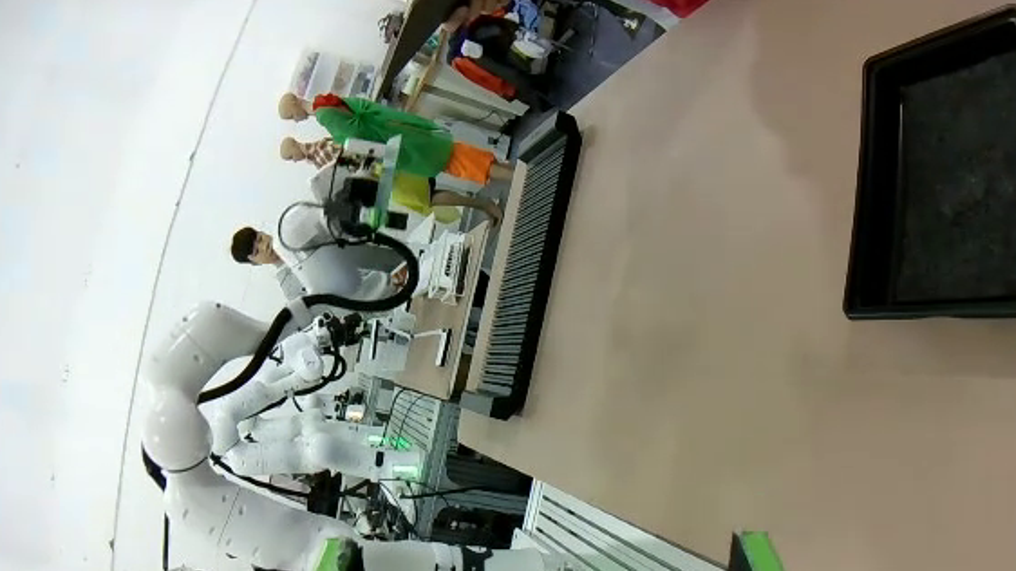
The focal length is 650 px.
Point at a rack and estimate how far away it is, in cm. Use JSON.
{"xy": [528, 259], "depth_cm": 100.4}
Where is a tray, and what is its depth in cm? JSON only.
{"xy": [946, 170], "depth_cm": 32.7}
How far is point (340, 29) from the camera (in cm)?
491.6
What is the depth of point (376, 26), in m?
5.010
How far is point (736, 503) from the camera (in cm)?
48.2
